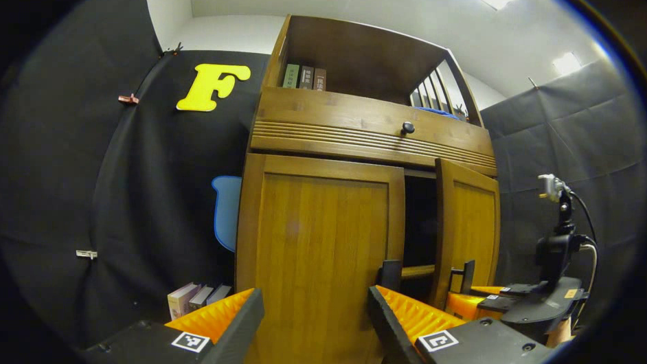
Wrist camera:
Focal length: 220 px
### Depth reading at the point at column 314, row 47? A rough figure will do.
0.66 meters.

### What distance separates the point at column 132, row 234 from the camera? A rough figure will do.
0.57 meters.

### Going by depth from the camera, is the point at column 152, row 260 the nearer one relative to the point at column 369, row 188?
No.

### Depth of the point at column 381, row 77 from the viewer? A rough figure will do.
0.81 meters.

